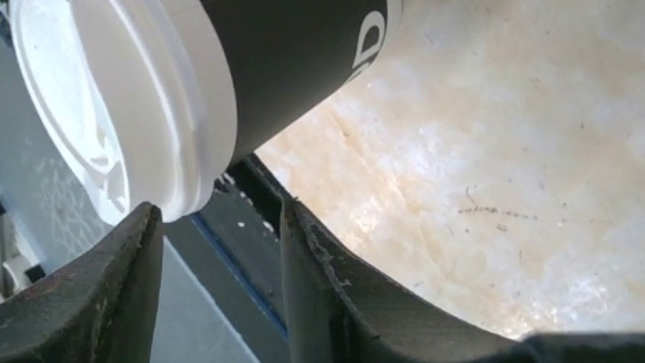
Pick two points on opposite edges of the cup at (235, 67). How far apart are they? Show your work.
True size ~ 12.0 cm
Endpoints: (26, 84), (377, 56)
Size in the image = sqrt((377 - 26)**2 + (84 - 56)**2) = 352 px
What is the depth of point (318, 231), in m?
0.12
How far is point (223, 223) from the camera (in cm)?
38.6
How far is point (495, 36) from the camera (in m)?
0.20
